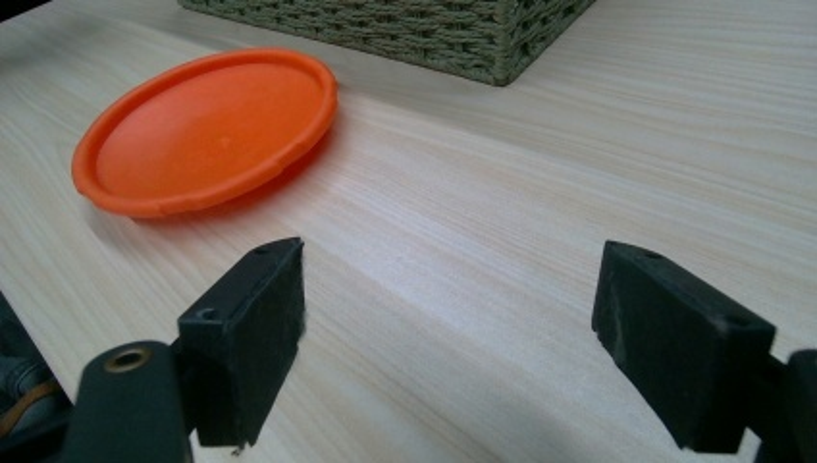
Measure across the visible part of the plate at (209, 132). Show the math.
Actual span ≈ 14.7 cm
Edges: (75, 187), (335, 79)
Span in the image = √((335 - 75)² + (187 - 79)²) = 282 px
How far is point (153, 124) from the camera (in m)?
0.258
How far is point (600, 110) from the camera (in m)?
0.218
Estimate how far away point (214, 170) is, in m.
0.231
